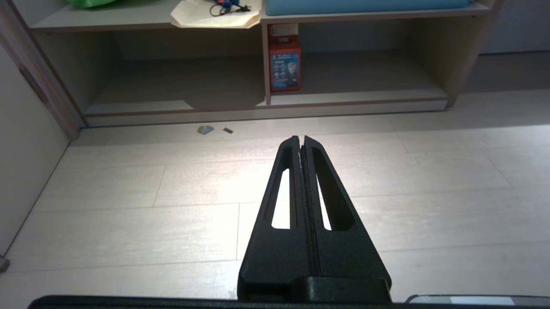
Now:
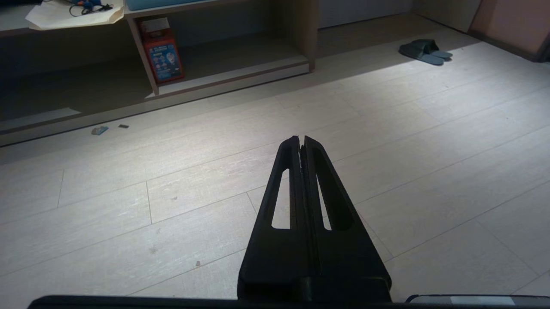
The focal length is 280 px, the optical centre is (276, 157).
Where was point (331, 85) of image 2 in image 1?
[471, 133]
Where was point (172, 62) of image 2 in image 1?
[291, 72]
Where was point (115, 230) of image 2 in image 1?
[199, 253]
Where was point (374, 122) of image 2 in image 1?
[531, 202]
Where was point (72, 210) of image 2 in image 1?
[164, 215]
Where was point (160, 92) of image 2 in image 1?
[271, 102]
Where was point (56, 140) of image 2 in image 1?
[165, 130]
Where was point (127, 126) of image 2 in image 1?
[231, 131]
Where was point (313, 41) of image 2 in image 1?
[462, 76]
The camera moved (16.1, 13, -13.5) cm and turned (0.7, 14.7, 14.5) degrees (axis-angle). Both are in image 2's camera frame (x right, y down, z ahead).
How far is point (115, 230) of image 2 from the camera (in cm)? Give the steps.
Match in image 1: (199, 253)
Lens distortion: small
With the camera's turn undone = (199, 253) rotated by (-0.7, -14.7, -14.5) degrees = (146, 294)
Disparity in y = 294 - 230 = 64 px
Pixels from centre = 294 - 157 = 137 px
Depth = (focal length · move down - pixels from centre · move ahead) / disparity = (280 · 13 - 137 · (-13.5)) / 64 = (3640 - (-1849.5)) / 64 = 5489.5 / 64 = 85.8 cm
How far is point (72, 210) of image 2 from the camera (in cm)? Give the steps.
Match in image 1: (164, 215)
Lens distortion: small
With the camera's turn undone = (164, 215) rotated by (-0.7, -14.7, -14.5) degrees = (92, 267)
Disparity in y = 267 - 210 = 57 px
Pixels from centre = 267 - 157 = 110 px
Depth = (focal length · move down - pixels from centre · move ahead) / disparity = (280 · 13 - 110 · (-13.5)) / 57 = (3640 - (-1485)) / 57 = 5125 / 57 = 89.9 cm
